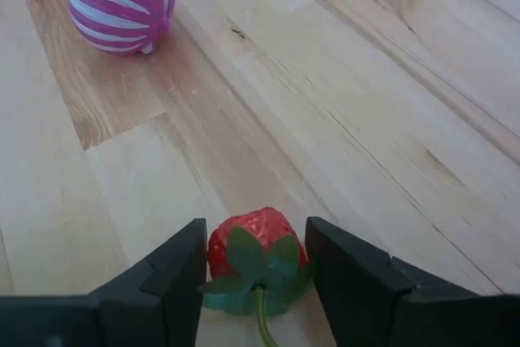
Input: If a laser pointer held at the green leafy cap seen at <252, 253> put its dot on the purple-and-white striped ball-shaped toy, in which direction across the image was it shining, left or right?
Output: left
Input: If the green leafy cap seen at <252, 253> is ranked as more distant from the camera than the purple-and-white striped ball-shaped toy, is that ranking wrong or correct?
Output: wrong
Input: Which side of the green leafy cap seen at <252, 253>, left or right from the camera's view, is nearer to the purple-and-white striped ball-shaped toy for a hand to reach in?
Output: left
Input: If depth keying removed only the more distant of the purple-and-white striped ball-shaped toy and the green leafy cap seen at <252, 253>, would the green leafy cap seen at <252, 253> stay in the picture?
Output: yes
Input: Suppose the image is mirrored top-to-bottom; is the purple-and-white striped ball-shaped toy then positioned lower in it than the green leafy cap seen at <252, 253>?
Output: yes
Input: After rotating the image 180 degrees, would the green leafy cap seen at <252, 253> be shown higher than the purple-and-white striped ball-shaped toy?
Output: yes
